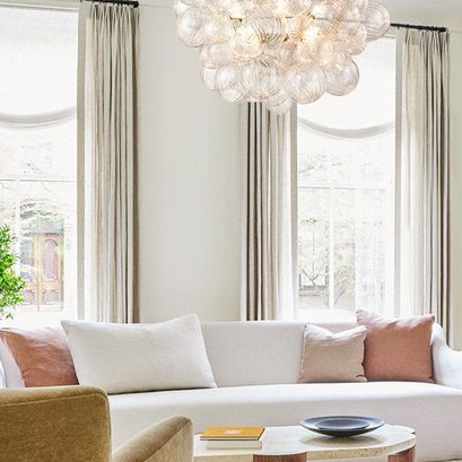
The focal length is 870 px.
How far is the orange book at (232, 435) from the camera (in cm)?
378.3
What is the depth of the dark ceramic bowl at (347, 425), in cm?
385.4
